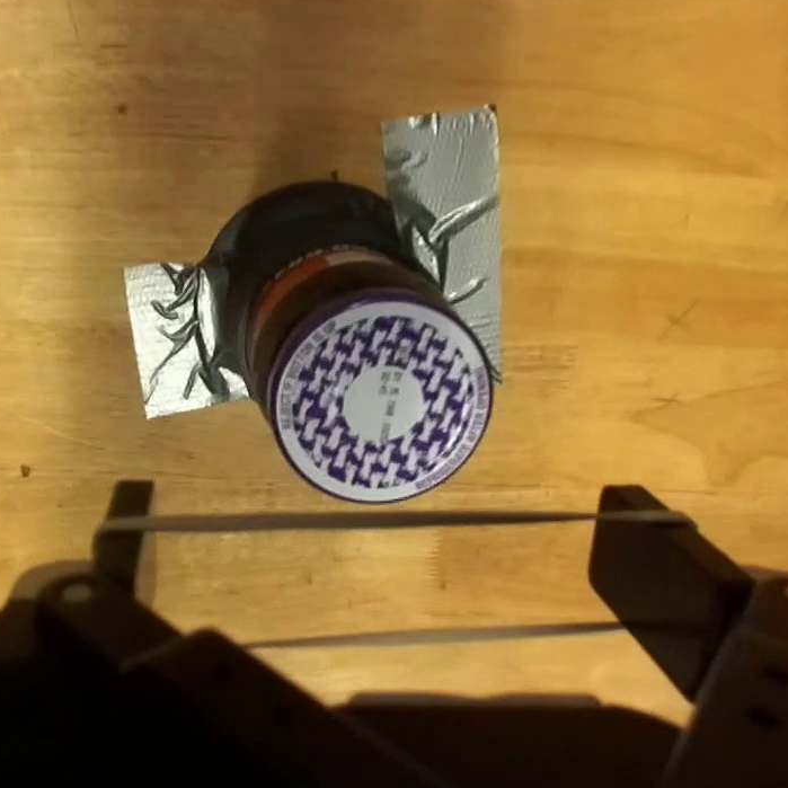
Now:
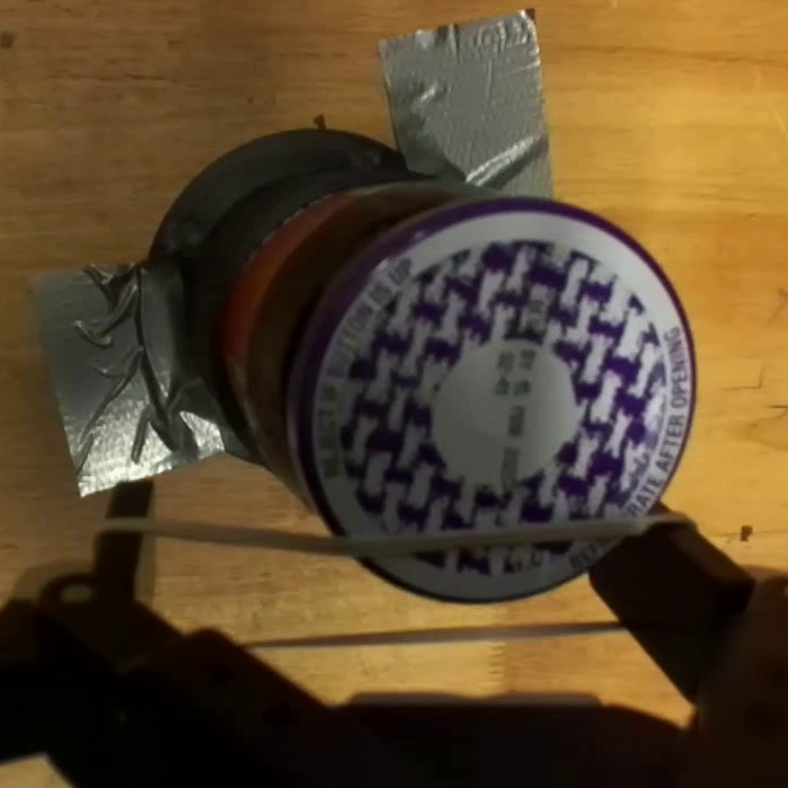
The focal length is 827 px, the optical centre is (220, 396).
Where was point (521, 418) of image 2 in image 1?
[393, 407]
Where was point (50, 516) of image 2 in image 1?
[124, 430]
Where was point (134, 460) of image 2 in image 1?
[185, 397]
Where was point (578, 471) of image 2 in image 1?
[423, 438]
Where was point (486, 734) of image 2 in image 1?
on the gripper
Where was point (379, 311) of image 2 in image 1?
[316, 347]
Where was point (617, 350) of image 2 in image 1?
[447, 375]
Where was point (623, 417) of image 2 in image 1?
[450, 411]
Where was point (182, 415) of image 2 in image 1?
[220, 370]
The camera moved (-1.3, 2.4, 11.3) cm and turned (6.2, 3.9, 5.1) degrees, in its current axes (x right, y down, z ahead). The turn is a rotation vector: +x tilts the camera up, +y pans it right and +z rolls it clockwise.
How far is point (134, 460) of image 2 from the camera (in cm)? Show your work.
In image 1: (185, 397)
Lens distortion: small
With the camera's turn undone = (185, 397) rotated by (-6.2, -3.9, -5.1) degrees = (132, 493)
Shift in y = 493 - 460 = 33 px
Pixels from centre = 493 - 396 = 97 px
Depth = (focal length * move down - pixels from centre * move ahead) / shift = (827 * 2.4 - 97 * 11.3) / 33 = (1984.8 - 1096.1) / 33 = 888.7 / 33 = 26.9 cm
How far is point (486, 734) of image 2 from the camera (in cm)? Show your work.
In image 1: it moves with the camera, so can't triangulate
Estimated depth ~ 9.1 cm
